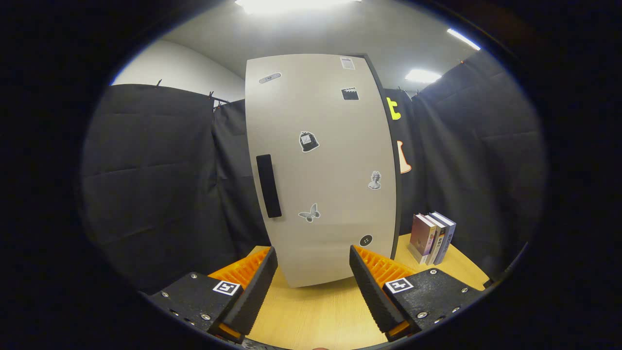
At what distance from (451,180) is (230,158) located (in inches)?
61.33

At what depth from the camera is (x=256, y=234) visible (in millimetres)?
985

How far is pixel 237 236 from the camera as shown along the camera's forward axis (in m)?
0.970

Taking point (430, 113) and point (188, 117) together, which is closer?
point (188, 117)

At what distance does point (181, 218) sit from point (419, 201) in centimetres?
169.5

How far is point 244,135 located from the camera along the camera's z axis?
38.86 inches

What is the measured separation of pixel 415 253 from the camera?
579 millimetres

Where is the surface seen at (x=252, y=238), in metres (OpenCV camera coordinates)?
(-0.436, 0.461, 0.987)

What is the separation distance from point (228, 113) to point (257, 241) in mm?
1122

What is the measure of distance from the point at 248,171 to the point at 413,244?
1069 mm

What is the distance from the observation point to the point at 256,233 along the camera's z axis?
0.984m

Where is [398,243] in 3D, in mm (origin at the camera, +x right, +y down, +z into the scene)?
(462, 397, 734)

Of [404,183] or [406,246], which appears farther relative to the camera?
[404,183]

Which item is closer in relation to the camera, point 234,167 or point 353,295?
point 353,295

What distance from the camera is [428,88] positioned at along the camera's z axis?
0.840m

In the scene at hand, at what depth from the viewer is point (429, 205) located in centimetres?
105.0

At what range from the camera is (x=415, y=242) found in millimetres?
592

